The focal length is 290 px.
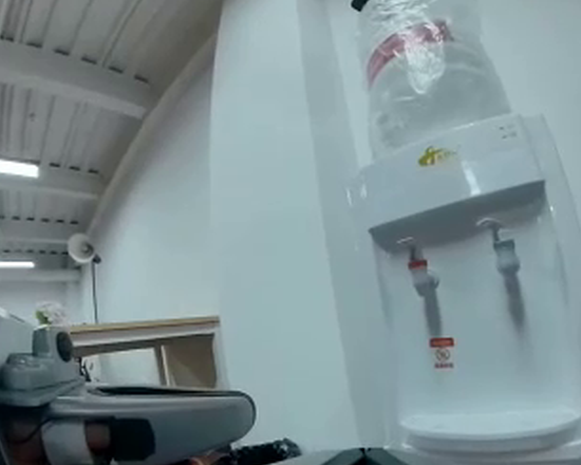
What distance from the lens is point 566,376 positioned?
0.190 metres

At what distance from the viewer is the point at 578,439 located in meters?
0.149

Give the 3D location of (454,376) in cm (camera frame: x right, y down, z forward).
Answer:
(20.8, 18.2, 29.3)

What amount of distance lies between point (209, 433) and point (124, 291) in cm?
311.7

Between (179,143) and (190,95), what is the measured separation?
39.4cm

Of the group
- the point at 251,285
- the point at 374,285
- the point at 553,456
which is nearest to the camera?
the point at 553,456

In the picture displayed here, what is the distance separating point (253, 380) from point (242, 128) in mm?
855

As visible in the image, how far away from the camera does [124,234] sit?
2.911 metres

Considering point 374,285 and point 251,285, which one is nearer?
point 374,285

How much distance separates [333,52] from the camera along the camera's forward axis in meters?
1.108

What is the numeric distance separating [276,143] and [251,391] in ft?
2.485

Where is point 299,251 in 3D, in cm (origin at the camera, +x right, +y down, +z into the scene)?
(2.1, 4.8, 74.8)

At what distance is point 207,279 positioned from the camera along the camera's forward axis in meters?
1.594

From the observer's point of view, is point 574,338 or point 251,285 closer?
point 574,338

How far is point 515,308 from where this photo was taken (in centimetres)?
26.2

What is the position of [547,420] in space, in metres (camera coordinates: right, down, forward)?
(0.272, 0.192, 0.178)

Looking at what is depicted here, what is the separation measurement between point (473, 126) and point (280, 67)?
845mm

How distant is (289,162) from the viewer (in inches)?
33.20

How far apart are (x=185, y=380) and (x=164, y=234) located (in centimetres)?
103.7

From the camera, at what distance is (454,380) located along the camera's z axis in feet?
0.955

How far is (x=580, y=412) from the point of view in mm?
160

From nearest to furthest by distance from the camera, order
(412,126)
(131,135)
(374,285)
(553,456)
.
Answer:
(553,456) → (374,285) → (412,126) → (131,135)

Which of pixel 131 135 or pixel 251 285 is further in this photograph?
pixel 131 135
